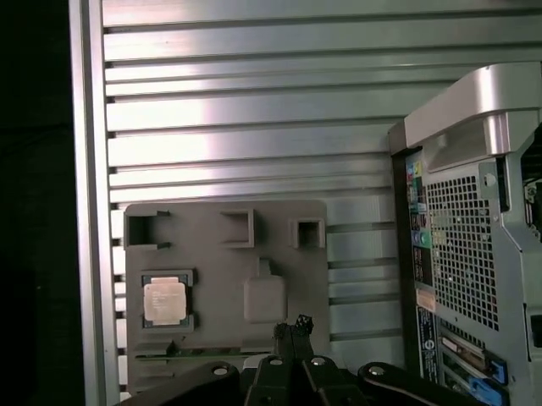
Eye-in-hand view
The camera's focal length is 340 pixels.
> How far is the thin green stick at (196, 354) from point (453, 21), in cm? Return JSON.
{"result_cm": 46.8}
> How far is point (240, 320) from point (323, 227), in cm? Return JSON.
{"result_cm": 13.6}
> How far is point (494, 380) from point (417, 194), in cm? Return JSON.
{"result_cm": 17.0}
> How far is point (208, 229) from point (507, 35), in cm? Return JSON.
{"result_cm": 40.7}
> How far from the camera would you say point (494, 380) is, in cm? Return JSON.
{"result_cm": 23.4}
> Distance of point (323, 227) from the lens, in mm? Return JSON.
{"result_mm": 328}
